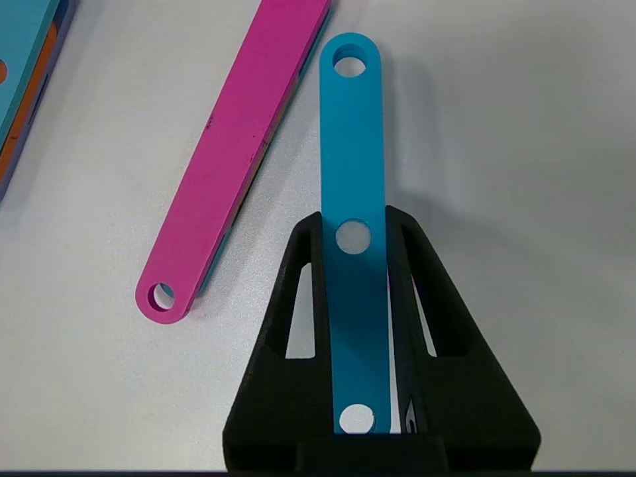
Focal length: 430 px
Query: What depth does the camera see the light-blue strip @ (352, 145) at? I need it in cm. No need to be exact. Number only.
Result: 13
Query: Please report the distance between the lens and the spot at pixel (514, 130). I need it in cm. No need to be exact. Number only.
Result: 14
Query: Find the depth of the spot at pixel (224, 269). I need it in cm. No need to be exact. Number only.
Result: 15
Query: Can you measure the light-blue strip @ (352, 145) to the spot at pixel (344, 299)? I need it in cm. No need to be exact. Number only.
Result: 5
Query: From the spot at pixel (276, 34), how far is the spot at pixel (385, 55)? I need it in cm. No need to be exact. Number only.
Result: 4
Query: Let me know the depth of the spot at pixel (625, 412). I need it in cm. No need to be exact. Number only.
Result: 14
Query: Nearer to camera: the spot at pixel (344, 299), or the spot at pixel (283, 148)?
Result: spot at pixel (344, 299)
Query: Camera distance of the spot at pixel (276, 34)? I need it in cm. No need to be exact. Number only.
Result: 14
